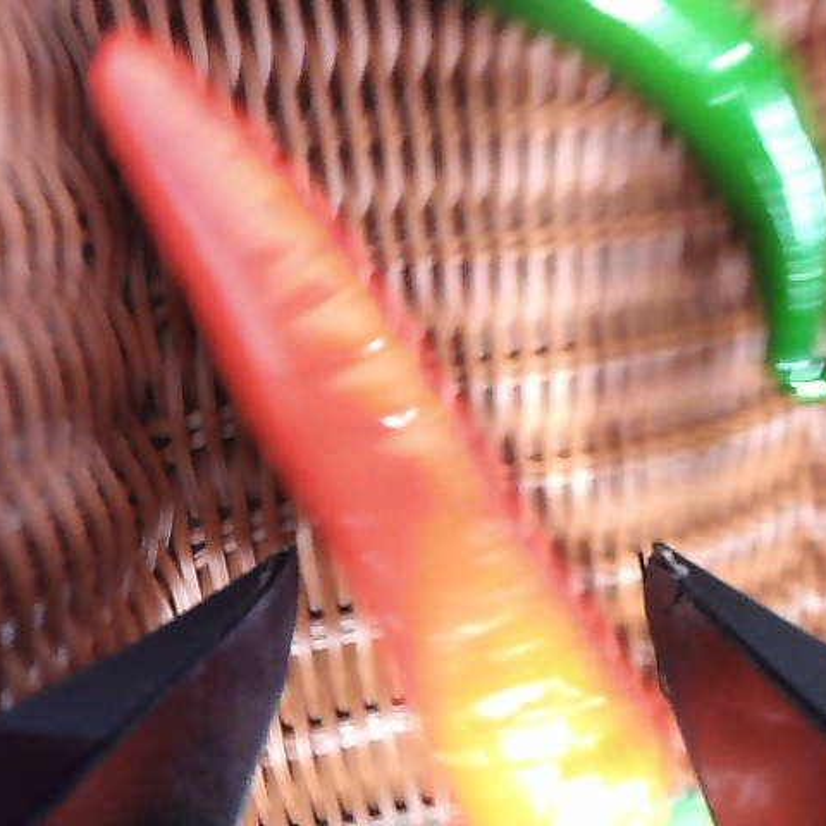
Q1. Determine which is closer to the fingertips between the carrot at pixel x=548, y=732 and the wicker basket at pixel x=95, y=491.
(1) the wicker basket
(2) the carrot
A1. 2

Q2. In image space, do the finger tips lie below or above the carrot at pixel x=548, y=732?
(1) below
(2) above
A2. 2

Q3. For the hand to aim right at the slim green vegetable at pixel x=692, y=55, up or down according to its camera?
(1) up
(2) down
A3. 1

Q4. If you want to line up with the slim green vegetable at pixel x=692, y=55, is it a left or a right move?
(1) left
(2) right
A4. 2

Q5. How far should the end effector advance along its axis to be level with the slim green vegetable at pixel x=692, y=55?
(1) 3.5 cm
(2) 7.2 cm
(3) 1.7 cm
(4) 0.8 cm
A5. 1

